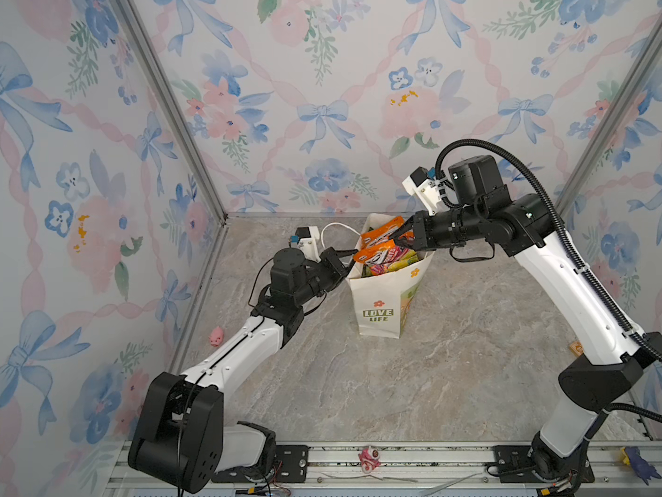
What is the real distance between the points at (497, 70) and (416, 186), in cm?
50.8
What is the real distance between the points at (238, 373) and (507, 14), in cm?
92.7
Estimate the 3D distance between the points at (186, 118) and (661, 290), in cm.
129.6
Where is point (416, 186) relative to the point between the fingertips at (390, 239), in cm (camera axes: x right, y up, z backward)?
4.3, 9.1, 5.5
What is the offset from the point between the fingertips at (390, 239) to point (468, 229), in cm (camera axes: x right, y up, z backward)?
11.6, 1.2, 11.7
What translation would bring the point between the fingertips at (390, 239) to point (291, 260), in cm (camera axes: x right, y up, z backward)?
-18.3, -4.0, 3.4
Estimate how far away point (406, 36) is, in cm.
83.9
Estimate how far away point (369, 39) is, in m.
0.85
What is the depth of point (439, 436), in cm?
79.5
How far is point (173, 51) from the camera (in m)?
0.85
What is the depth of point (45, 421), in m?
0.58
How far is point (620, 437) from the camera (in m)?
0.80
